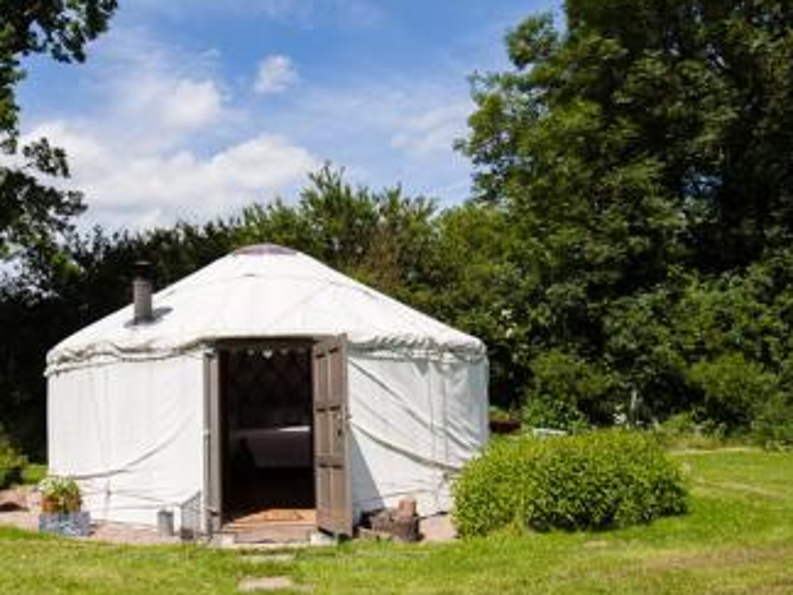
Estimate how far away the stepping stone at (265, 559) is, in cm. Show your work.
Endpoints: (243, 559), (293, 559)
True span ≈ 34.3 cm
Span in pixels = 293 − 243 = 50 px
Focal length ≈ 920 px
Depth = focal length × true span ÷ span in pixels = 920 × 34.3 ÷ 50 = 631.1 cm
